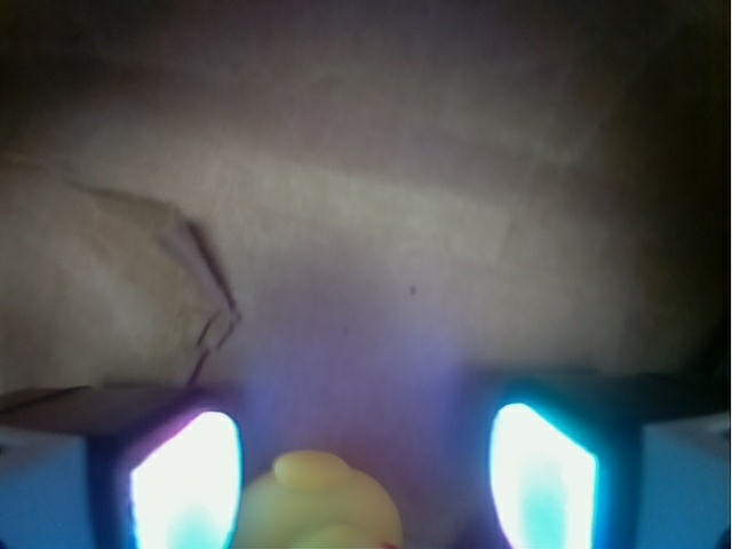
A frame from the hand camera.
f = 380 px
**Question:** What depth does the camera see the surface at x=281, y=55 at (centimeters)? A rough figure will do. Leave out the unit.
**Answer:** 6

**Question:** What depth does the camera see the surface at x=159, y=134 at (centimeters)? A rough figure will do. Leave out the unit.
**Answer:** 7

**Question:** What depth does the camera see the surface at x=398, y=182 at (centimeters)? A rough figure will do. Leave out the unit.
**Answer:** 7

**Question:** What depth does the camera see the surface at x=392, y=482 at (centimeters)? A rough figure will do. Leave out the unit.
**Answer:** 7

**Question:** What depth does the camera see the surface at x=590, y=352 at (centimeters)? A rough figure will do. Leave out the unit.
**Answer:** 8

